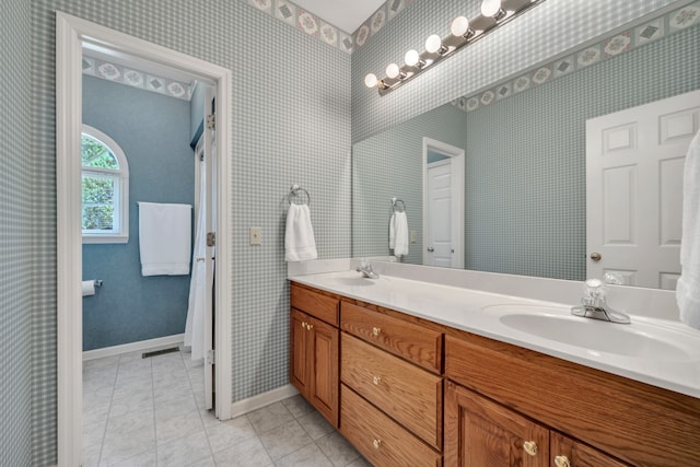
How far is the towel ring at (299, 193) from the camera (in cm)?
188.0
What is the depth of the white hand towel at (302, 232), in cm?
179.0
